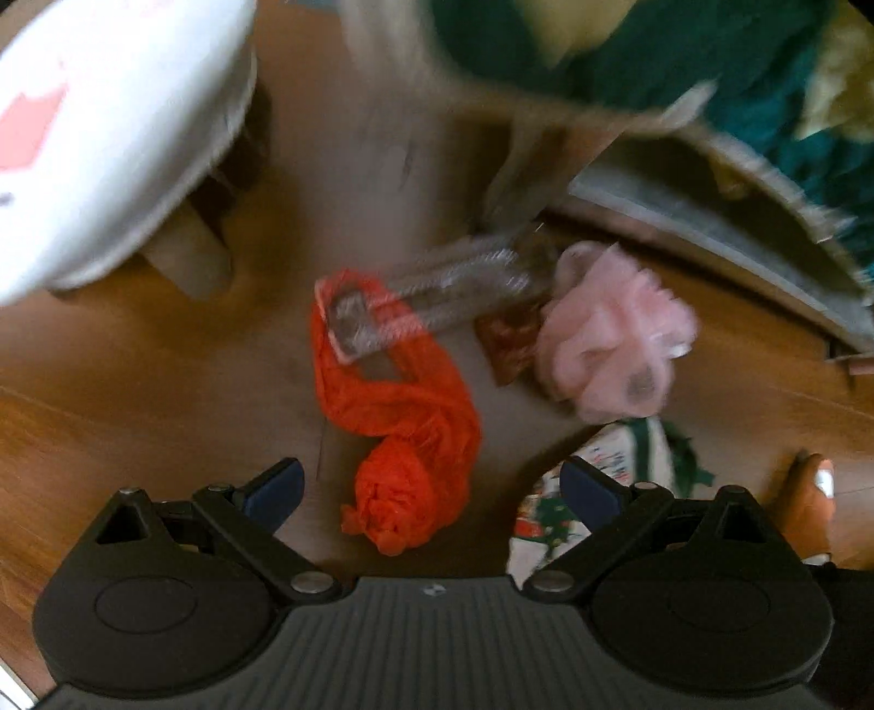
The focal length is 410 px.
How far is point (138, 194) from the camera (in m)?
0.141
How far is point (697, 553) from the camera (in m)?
0.061
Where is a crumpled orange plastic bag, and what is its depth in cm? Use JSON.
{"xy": [407, 432], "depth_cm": 27.1}
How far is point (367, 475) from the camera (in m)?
0.268
